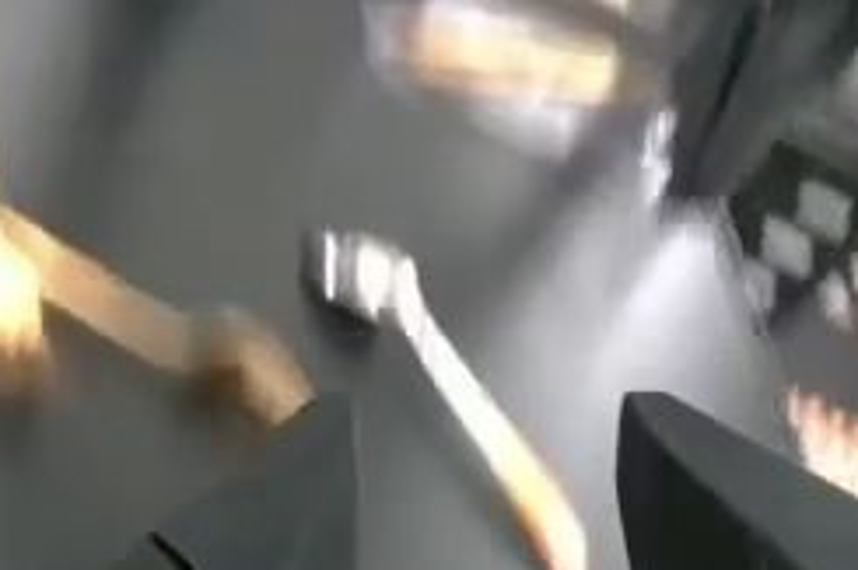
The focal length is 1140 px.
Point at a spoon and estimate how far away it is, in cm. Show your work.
Location: (358, 271)
Opposite edges: (324, 231), (586, 545)
Size in pixels = √((586 - 324)² + (545 - 231)²) = 409 px
True size ≈ 16.6 cm
Distance from the camera = focal length · true size / size in pixels = 1140 · 16.6 / 409 = 46.3 cm
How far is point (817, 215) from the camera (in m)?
0.857
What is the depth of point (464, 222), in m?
0.545
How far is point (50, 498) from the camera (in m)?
0.327
